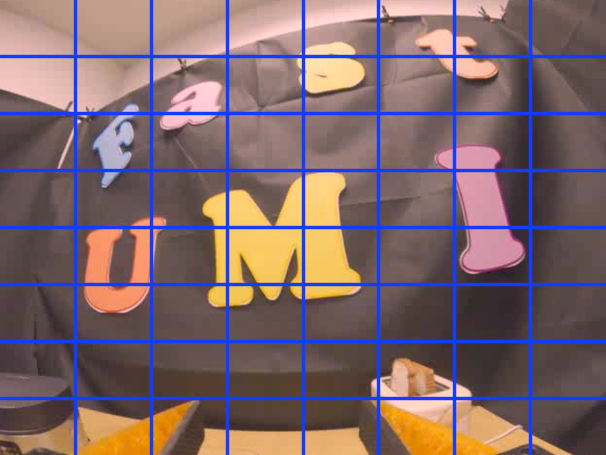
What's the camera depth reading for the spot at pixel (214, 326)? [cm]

Roughly 68.2 cm from the viewpoint.

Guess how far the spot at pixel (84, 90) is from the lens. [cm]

Around 163.5 cm.

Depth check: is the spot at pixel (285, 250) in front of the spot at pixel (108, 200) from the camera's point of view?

Yes

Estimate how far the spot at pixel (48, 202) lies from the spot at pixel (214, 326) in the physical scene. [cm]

~97.0 cm

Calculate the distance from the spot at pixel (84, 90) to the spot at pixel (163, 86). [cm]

I'd say 117.0 cm.

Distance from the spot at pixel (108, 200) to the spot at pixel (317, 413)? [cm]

About 96.7 cm.

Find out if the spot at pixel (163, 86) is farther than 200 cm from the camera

No

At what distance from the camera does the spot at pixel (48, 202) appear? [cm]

Maybe 100.3 cm.

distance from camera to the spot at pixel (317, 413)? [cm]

Approximately 58.3 cm.

